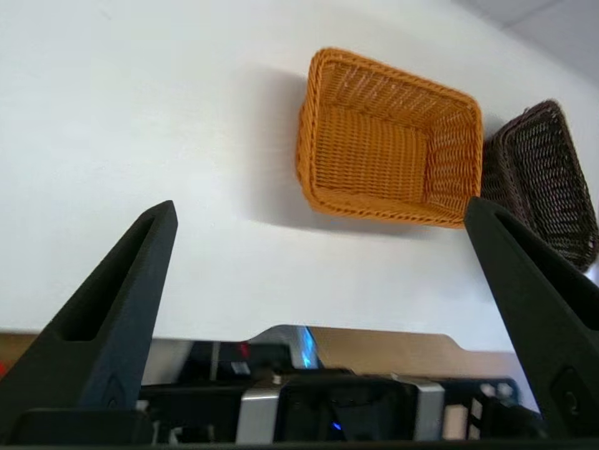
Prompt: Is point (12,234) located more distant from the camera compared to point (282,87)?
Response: Nope

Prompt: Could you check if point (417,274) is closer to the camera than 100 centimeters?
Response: Yep

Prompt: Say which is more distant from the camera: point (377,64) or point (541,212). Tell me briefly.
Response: I'd go with point (541,212).

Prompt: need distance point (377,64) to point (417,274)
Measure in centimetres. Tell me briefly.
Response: Roughly 33.2 centimeters in a straight line.

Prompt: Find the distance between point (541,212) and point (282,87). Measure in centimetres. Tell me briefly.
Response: Close to 52.0 centimeters.

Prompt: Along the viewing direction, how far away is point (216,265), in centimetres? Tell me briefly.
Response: Point (216,265) sits about 49.6 centimeters away.

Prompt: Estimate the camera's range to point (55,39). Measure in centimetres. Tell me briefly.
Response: It's 41.9 centimeters away.

